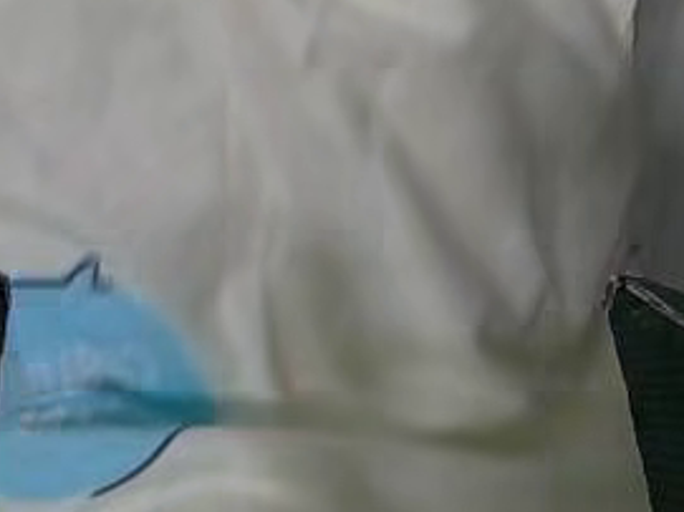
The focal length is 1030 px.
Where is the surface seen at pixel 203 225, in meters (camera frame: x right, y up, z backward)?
(-0.029, 0.006, -0.214)

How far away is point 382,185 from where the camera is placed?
213mm

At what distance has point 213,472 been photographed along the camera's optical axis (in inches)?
8.45

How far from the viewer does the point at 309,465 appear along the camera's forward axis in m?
0.215

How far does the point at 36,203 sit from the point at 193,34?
50 mm

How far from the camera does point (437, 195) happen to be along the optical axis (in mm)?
214

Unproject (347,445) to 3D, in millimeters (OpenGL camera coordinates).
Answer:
(0, -39, -218)

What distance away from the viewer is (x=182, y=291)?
21.6cm

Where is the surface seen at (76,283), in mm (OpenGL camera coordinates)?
(-57, -6, -216)

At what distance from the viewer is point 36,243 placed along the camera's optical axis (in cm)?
21.7

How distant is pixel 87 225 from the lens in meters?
0.215

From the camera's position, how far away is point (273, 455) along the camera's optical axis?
8.44 inches

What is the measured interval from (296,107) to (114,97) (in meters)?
0.039

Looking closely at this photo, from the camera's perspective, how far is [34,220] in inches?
8.54

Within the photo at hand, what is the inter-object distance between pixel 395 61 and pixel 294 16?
0.074 ft
